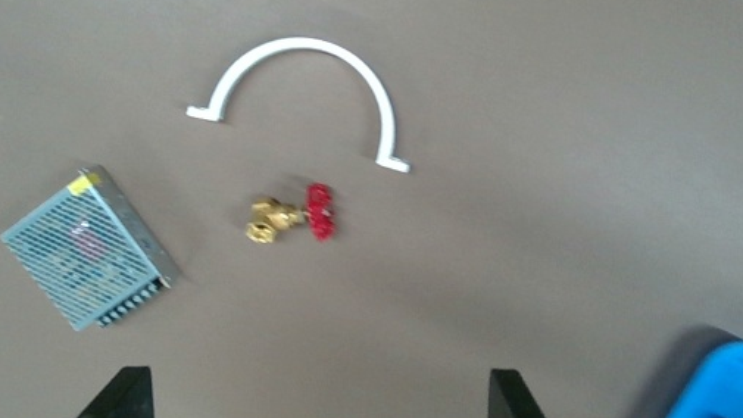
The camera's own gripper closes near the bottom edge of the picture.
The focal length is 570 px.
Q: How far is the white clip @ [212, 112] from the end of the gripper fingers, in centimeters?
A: 37.7 cm.
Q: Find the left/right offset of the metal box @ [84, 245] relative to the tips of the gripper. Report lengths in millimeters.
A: 233 mm left.
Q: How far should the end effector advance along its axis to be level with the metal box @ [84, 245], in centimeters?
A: 34.3 cm.
